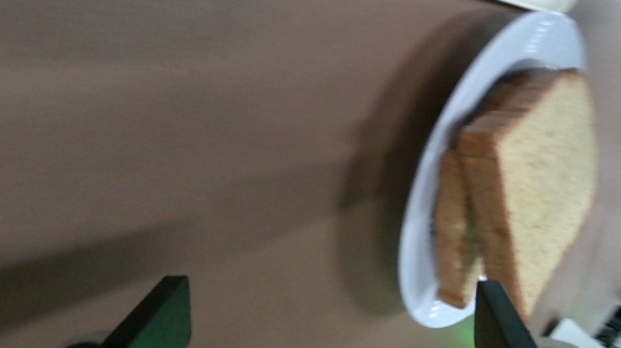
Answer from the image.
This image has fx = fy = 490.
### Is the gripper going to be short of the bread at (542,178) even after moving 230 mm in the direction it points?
no

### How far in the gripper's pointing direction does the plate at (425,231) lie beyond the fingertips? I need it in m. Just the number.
0.107

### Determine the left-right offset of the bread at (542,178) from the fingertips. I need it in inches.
right: 4.3

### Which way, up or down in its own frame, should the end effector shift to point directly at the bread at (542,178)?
up

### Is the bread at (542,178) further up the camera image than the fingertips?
yes

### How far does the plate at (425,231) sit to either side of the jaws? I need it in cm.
right: 4.5

